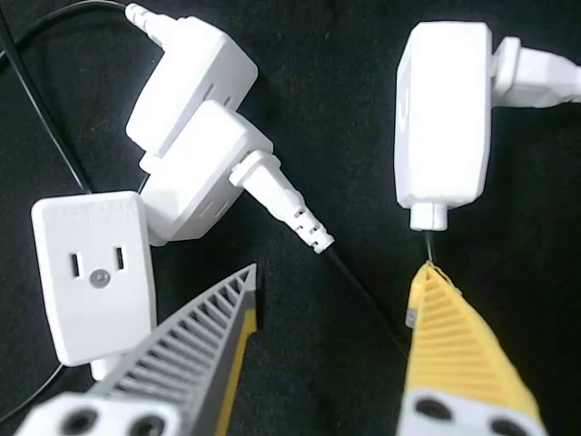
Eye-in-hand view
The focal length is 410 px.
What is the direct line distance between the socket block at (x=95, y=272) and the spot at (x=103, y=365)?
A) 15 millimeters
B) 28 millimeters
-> B)
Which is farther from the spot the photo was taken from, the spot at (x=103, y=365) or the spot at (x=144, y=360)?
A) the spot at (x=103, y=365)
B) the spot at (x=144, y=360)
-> A)
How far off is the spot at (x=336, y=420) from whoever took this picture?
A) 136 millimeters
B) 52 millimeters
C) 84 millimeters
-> A)
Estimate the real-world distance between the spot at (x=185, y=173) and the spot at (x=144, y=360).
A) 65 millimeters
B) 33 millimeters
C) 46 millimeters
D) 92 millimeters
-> A)
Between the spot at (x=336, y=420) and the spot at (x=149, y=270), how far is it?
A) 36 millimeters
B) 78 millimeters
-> B)
